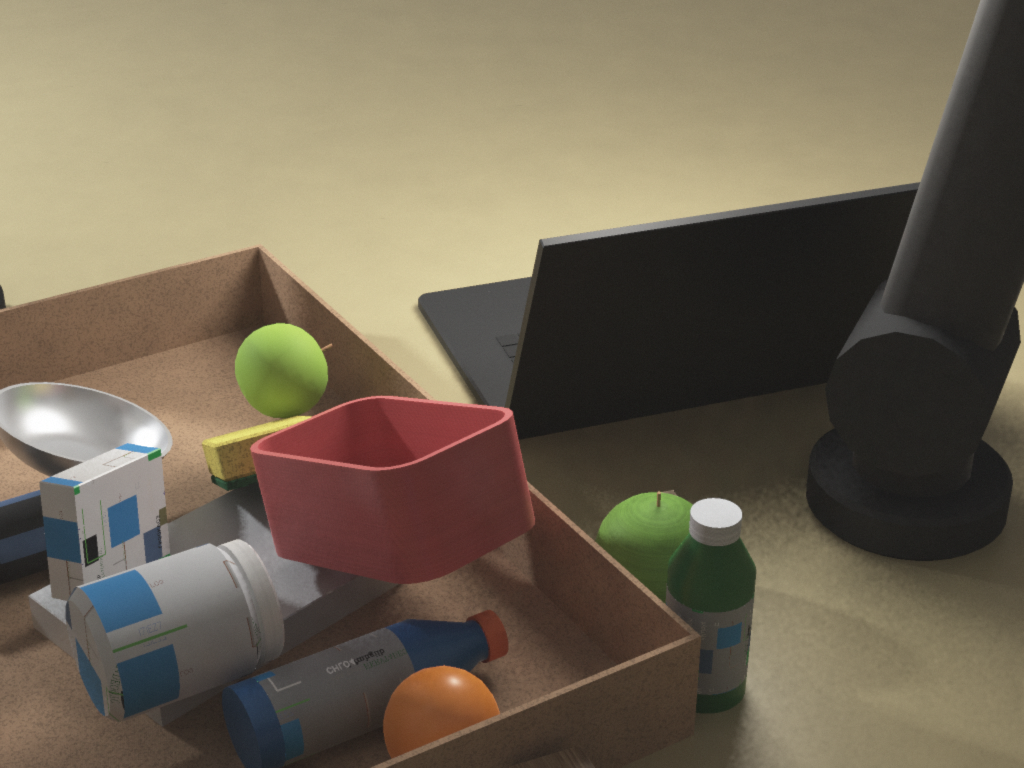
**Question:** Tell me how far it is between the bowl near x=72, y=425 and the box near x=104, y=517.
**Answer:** 0.18 m

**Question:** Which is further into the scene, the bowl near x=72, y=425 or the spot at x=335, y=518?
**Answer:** The bowl near x=72, y=425

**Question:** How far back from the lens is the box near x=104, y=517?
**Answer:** 1.07 m

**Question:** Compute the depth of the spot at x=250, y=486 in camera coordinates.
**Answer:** 1.21 m

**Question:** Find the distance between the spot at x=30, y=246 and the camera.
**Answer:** 1.60 m

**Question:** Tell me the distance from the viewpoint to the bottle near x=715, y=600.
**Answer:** 1.01 m

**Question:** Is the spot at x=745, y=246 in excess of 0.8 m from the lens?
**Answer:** Yes

